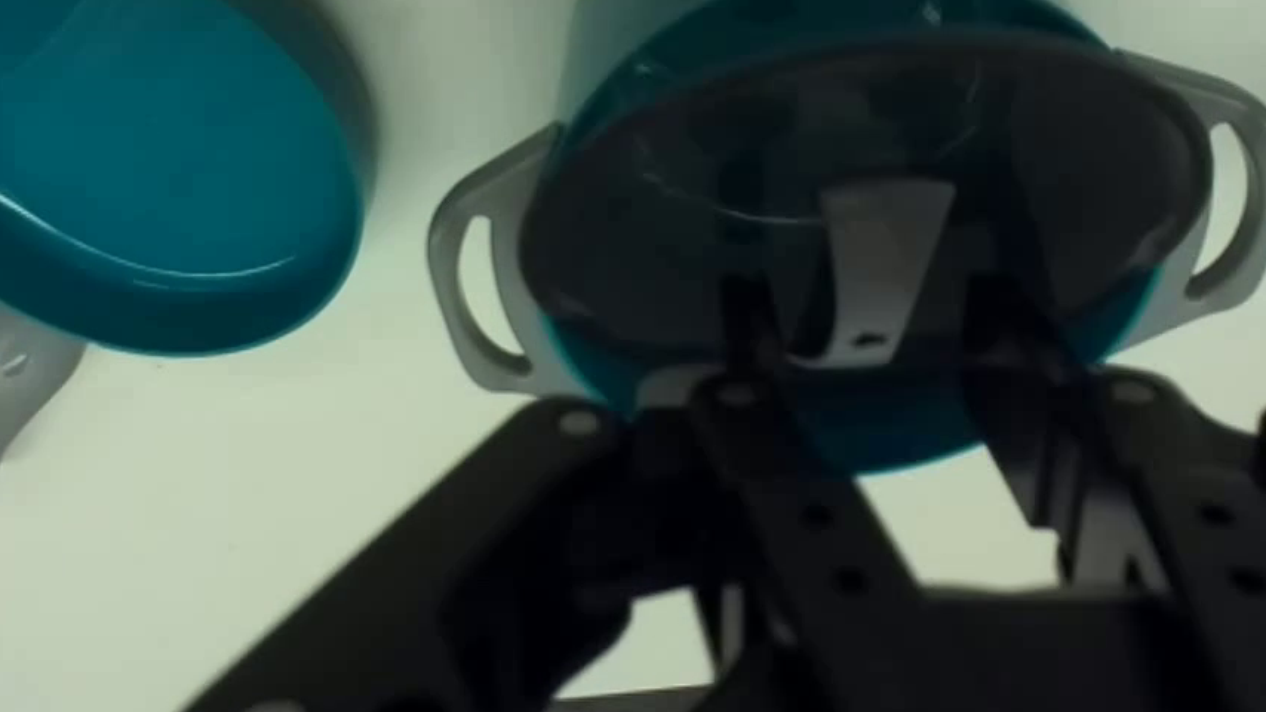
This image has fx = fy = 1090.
**Question:** Of the statements the grey bar handle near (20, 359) is nearer or the lid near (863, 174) is nearer, regarding closeness to the lens, which one is an error?
**Answer:** the grey bar handle is nearer

**Question:** Of the grey bar handle and the lid, is the grey bar handle the one that isn't nearer the camera?
**Answer:** yes

**Question:** Trimming the image from the top edge downward, which of the grey bar handle or the lid stays visible longer?
**Answer:** the grey bar handle

**Question:** If a tracker's offset is estimated x minus true x (rightward positive), and it put the estimate on the lid when the truth was the grey bar handle, is the offset negative or positive?
**Answer:** positive

**Question:** If the image were flipped only top to bottom, which side of the lid would the grey bar handle be on, right or left?
**Answer:** left

